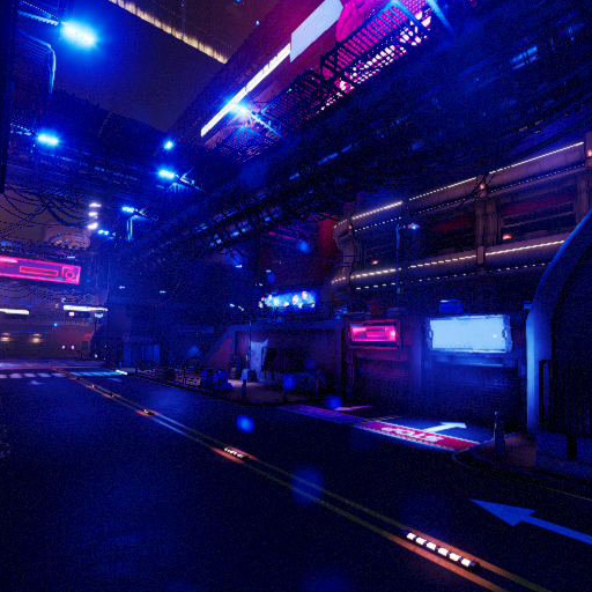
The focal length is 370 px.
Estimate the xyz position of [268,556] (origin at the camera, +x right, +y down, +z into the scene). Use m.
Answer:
(-0.42, 3.96, 5.32)

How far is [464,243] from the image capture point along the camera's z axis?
2444cm

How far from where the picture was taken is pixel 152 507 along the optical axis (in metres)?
6.79

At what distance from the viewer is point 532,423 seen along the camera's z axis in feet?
42.9

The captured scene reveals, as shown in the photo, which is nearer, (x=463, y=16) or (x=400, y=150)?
(x=463, y=16)

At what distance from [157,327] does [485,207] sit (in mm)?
36933

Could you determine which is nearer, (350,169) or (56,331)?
(350,169)

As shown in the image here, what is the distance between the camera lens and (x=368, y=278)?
28.3 meters

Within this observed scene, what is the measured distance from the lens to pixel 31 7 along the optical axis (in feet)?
37.3

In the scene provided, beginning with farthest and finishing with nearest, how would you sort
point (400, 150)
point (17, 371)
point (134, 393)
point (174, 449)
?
point (17, 371), point (134, 393), point (400, 150), point (174, 449)

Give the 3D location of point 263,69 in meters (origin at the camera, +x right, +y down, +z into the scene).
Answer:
(-4.94, -32.39, 55.80)

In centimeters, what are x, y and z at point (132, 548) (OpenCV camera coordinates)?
(-254, 392, 534)

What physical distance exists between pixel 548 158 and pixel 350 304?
50.3 ft

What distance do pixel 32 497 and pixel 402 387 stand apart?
17.3 m

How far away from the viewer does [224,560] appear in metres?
5.17

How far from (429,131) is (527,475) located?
11.8 metres

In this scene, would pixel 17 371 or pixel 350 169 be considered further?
pixel 17 371

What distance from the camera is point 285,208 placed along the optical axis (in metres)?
20.9

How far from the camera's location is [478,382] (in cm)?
1726

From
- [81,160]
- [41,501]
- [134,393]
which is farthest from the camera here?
[81,160]

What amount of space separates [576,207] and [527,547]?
1961 centimetres

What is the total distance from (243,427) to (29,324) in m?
70.1

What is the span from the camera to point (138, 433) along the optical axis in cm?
1240
